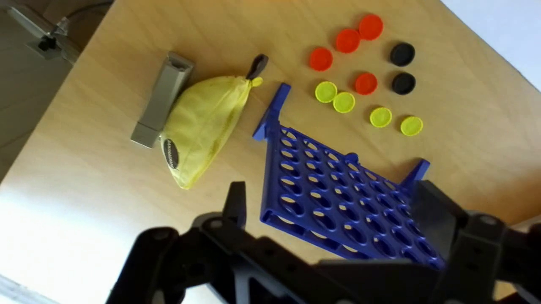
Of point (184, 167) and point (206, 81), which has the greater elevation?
point (184, 167)
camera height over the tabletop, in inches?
17.9
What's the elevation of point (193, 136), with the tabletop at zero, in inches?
1.9
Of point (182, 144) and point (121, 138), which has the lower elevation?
point (121, 138)
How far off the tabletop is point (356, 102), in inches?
0.0
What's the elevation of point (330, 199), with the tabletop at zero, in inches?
7.3
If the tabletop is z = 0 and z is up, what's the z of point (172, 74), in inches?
1.5
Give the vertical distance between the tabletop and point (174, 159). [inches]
1.6
